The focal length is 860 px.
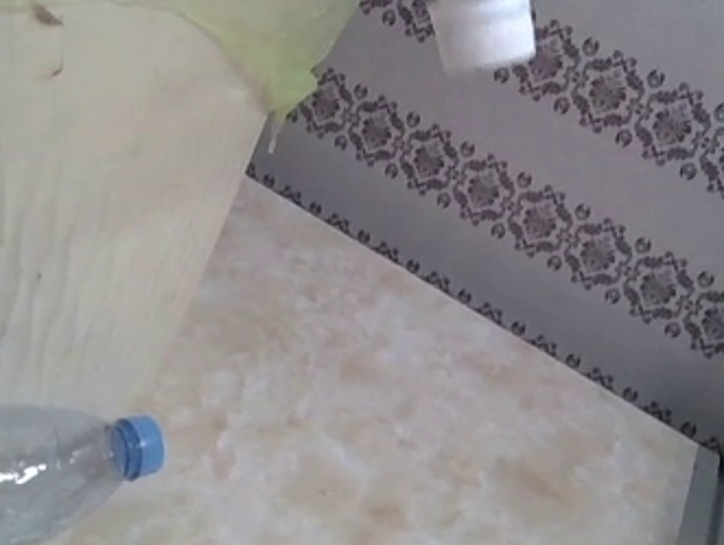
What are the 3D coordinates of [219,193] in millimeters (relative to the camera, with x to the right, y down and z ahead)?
(-72, -40, 435)

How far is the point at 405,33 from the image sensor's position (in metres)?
0.782

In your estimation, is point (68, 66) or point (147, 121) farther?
point (147, 121)

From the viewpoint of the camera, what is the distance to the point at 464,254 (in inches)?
32.66

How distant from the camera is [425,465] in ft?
1.876

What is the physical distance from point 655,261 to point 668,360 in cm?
9.3

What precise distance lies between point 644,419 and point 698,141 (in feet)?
0.762

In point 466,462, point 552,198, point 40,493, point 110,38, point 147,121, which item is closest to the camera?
point 110,38

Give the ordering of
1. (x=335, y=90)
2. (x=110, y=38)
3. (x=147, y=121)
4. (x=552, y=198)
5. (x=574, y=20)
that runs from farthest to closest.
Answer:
(x=335, y=90), (x=552, y=198), (x=574, y=20), (x=147, y=121), (x=110, y=38)

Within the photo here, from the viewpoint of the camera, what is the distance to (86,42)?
1.051 ft

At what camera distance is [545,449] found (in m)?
0.629

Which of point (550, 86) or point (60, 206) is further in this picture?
point (550, 86)

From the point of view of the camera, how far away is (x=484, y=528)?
542 mm

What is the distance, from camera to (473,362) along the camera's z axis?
0.690m

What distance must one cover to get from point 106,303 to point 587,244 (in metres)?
0.483

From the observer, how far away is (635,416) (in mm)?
707

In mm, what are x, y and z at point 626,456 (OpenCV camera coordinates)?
(202, 140, 659)

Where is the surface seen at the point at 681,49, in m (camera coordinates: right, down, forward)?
(0.256, -0.179, 0.682)

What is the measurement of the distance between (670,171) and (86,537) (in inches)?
20.99

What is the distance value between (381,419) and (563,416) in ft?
0.537

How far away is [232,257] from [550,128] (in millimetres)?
297

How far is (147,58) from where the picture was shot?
13.21 inches

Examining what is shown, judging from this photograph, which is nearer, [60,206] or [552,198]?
[60,206]
